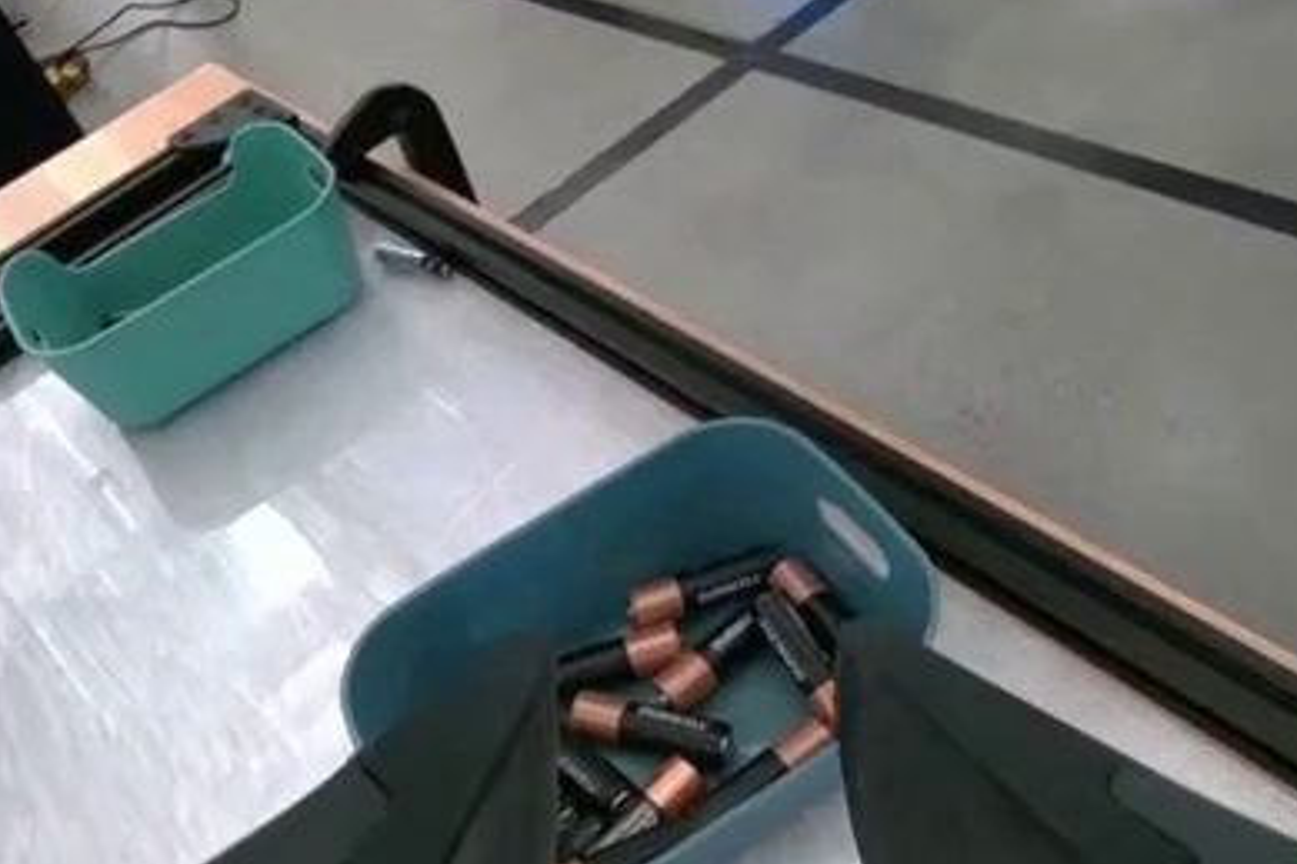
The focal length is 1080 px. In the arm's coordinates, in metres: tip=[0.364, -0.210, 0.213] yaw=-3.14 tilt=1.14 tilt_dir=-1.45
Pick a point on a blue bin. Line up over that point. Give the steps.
Blue bin: pixel (635, 655)
Where the gripper would land: below the picture
Gap right in the picture ≈ -0.046 m
Gap up in the picture ≈ 0.136 m
Picture right, in the arm's axes = (cos(yaw), sin(yaw)) = (cos(-3.14), sin(-3.14)) = (-1.000, -0.002)
Picture up, in the arm's axes = (-sin(yaw), cos(yaw)) = (0.002, -1.000)
Move = gap right × picture right + gap up × picture up = -0.046 × (-1.000, -0.002) + 0.136 × (0.002, -1.000) = (0.046, -0.136) m
Goal = tip + move = (0.364, -0.210) + (0.046, -0.136) = (0.410, -0.346) m
Length of the move = √(0.046² + (-0.136)²) = 0.144 m
Already lined up (within 0.02 m)? 0.144 ≥ 0.02, so no
